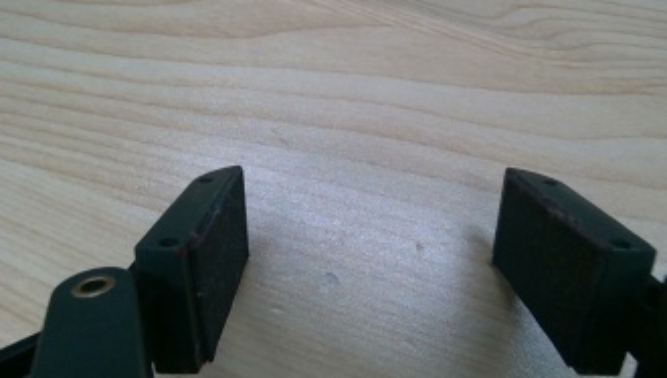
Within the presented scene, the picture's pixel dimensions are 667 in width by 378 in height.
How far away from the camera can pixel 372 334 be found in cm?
9.7

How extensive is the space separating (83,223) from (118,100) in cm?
4.0

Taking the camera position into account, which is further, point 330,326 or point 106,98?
point 106,98

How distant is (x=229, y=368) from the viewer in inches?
3.70

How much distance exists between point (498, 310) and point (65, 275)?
0.331 feet

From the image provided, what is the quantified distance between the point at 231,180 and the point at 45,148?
0.231ft

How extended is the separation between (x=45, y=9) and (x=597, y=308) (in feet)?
0.59

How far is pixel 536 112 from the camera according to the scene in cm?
12.6

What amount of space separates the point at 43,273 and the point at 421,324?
0.09m

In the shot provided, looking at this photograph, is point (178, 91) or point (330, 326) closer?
point (330, 326)

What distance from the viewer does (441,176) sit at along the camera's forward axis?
0.12 metres

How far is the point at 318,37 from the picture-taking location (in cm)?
14.1

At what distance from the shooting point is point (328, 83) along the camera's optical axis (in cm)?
13.1

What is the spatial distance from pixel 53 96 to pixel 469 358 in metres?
0.13

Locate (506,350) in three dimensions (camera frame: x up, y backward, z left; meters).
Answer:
(-0.035, -0.095, -0.038)

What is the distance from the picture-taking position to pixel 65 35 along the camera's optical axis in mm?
142

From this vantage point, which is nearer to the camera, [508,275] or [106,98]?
[508,275]

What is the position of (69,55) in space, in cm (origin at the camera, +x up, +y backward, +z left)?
(4.2, -13.8, 8.3)

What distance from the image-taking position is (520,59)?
136 millimetres

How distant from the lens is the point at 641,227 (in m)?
0.11

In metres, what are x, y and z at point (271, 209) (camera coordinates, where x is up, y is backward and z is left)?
(-0.005, -0.112, 0.016)
